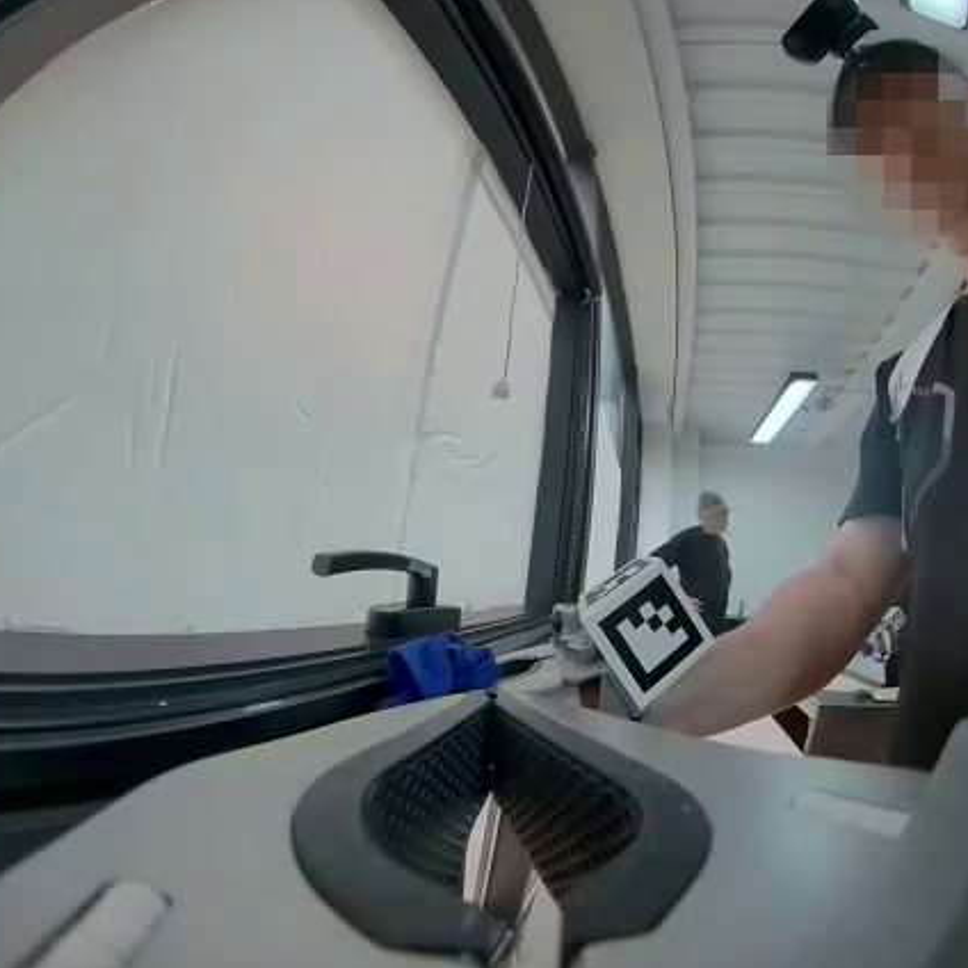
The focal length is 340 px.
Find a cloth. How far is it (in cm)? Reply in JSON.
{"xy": [439, 672], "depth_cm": 21.3}
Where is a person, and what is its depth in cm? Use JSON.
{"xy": [702, 555], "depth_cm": 196.8}
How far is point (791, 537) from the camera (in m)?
2.849
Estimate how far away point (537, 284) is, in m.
0.638
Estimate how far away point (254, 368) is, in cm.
19.1
